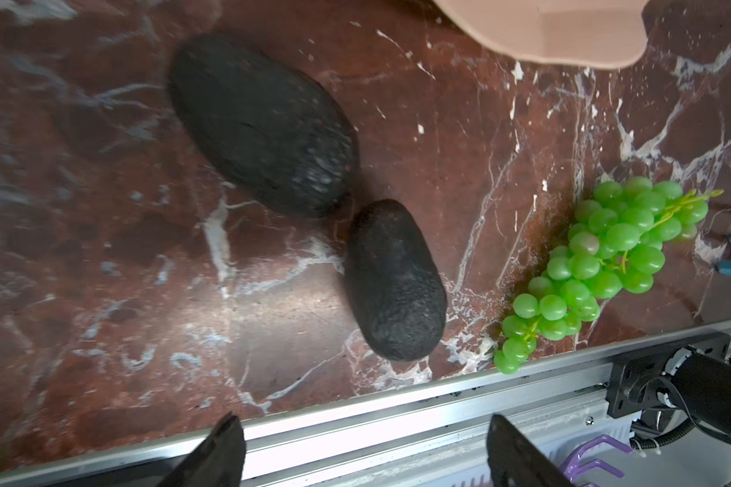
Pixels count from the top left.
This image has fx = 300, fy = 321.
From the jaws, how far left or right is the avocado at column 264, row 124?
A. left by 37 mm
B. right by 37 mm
A. left by 37 mm

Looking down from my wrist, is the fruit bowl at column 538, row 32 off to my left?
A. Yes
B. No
B. No

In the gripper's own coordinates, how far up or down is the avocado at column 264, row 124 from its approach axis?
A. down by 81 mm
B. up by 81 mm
B. up by 81 mm

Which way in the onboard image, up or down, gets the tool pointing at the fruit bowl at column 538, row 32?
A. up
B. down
A. up

